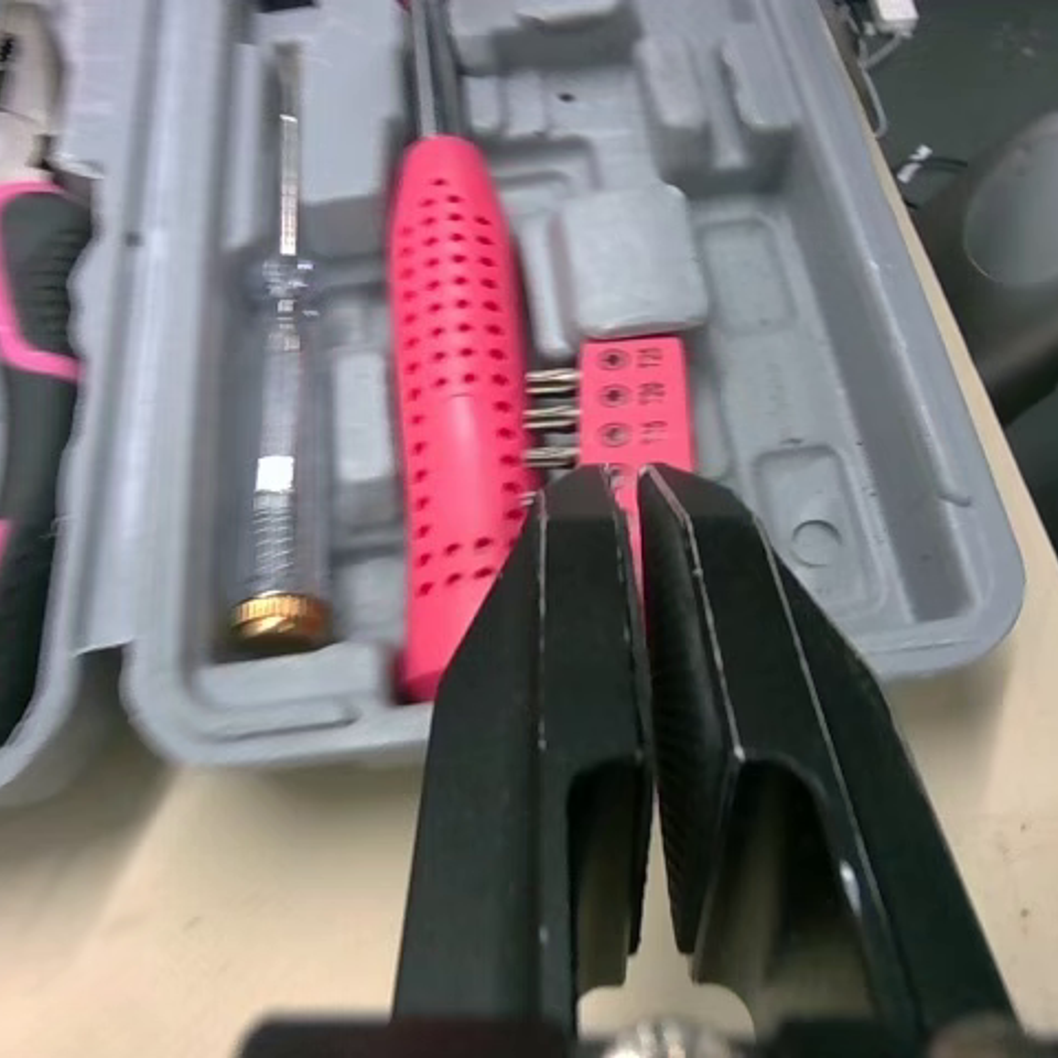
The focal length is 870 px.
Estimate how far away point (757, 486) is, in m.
0.144
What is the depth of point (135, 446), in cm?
13.3
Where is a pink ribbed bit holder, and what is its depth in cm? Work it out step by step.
Pixel: (633, 406)
Edge pixels: (578, 464), (692, 456)
Size in the image = √((692 - 578)² + (464 - 456)²) = 114 px
Real size ≈ 1.8 cm
Depth = focal length × real size / size in the image = 870 × 1.8 / 114 = 13.7 cm
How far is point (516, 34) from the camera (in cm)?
18.7
